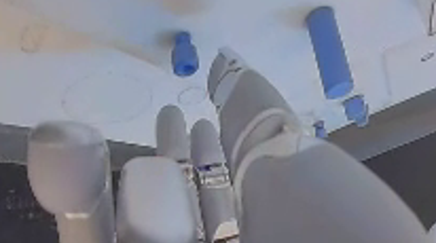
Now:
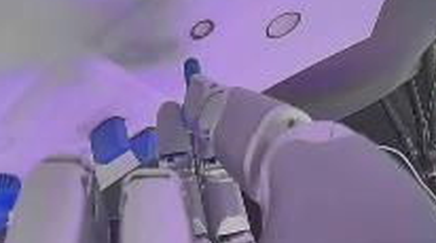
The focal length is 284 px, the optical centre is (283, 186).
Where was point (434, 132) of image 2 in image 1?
out of view
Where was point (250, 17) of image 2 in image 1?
out of view
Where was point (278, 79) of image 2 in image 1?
[435, 85]
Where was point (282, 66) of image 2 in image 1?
out of view
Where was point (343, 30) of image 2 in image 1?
out of view
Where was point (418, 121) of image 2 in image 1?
out of view
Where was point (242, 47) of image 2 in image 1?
[431, 65]
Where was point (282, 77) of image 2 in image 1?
out of view
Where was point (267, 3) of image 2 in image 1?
out of view
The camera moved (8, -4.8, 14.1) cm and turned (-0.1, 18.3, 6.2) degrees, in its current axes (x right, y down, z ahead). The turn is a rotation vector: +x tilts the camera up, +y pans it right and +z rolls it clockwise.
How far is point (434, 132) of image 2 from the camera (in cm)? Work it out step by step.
Same point in image 1: out of view, so can't triangulate
Depth by eye ≈ 62.0 cm
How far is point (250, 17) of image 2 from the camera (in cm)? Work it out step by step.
Same point in image 1: out of view, so can't triangulate
Depth by eye ≈ 14.3 cm
